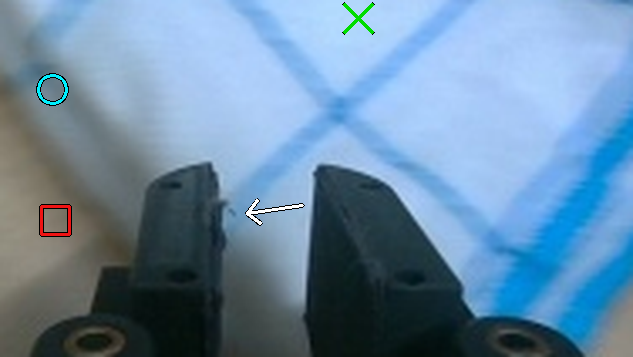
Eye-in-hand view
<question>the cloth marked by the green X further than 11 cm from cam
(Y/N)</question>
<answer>Y</answer>
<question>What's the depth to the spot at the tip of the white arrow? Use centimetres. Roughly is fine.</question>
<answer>11 cm</answer>
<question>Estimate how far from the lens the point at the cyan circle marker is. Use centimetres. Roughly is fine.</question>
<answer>13 cm</answer>
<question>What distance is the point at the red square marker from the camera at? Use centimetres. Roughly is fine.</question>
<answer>13 cm</answer>
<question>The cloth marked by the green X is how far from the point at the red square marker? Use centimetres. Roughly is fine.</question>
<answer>8 cm</answer>
